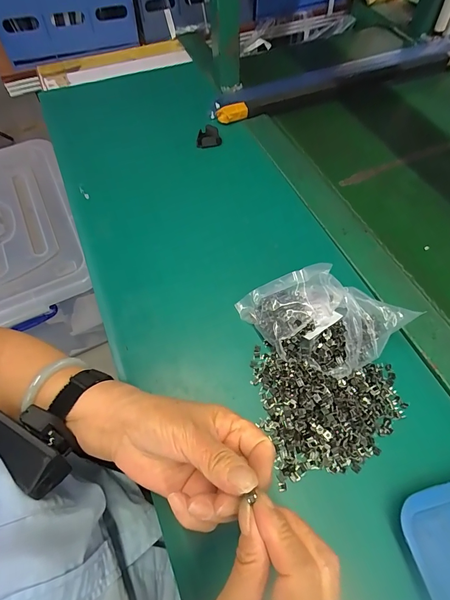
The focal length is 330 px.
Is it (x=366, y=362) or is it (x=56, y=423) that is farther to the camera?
(x=366, y=362)

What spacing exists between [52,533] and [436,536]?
30.0cm

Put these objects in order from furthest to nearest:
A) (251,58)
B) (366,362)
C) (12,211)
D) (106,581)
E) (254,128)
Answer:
(12,211)
(251,58)
(254,128)
(366,362)
(106,581)

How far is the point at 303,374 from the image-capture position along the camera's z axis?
33.8 cm

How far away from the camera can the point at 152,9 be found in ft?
2.205

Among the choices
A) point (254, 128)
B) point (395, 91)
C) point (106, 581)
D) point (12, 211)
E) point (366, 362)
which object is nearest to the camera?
point (106, 581)

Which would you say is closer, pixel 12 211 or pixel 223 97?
pixel 223 97

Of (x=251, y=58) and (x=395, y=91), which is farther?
(x=251, y=58)

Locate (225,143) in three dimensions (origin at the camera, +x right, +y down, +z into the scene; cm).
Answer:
(0.0, -25.3, 54.0)

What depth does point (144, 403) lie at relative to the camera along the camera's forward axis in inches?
9.76

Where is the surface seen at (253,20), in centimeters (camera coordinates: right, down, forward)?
(6.5, -64.4, 77.0)

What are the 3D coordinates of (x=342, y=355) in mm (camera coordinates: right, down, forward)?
(119, 56, 336)

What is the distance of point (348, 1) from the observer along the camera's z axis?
0.814 metres

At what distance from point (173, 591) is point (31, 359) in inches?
13.19

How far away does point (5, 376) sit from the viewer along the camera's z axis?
28.0 cm

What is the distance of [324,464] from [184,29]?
0.858m

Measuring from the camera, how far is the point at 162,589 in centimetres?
38.5

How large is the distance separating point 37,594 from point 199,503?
0.107 meters

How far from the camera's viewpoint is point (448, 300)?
1.367 feet

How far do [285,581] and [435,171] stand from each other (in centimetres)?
54.9

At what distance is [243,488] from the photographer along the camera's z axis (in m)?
0.196

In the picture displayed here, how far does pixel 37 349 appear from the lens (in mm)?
303

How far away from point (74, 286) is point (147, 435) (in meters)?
0.686
